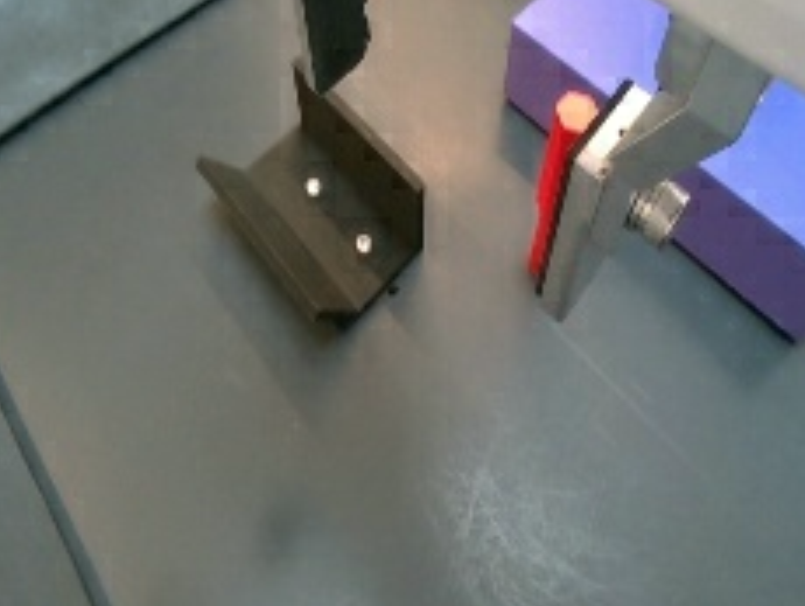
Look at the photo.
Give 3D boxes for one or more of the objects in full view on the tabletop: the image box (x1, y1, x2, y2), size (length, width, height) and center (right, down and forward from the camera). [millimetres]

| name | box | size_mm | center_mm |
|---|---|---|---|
| black metal bracket | [196, 67, 424, 322] | [121, 85, 46] | [-58, -53, 342] |

